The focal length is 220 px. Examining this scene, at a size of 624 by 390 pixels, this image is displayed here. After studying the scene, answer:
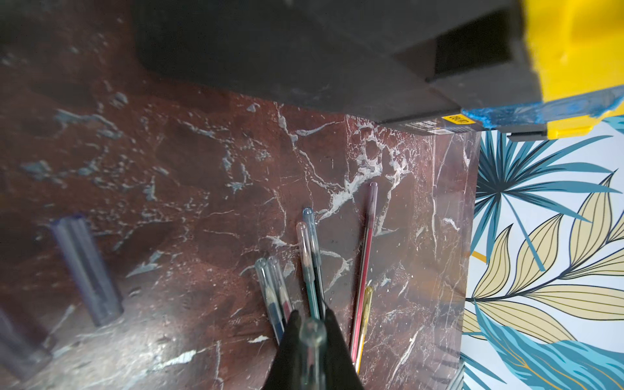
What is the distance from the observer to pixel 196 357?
5.14 inches

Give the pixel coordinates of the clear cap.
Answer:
(312,340)

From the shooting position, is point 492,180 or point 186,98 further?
point 492,180

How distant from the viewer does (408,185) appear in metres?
0.31

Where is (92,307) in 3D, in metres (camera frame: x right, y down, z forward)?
(-0.099, 0.048, 0.099)

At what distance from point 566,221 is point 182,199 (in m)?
0.77

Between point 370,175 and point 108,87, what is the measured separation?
21.6 cm

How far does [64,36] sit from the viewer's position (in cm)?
8.9

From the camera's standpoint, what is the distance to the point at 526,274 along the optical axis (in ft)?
1.81

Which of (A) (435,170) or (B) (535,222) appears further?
(B) (535,222)

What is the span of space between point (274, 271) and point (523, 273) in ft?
2.32

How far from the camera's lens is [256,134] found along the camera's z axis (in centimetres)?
14.8

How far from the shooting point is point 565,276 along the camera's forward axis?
0.50m

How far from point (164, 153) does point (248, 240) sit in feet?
0.23

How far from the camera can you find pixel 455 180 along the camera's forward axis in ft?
1.52

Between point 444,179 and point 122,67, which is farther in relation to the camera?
point 444,179

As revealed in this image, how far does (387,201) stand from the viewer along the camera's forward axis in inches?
10.74

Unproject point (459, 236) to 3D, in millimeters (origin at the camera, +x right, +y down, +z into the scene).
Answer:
(344, 93, 508)
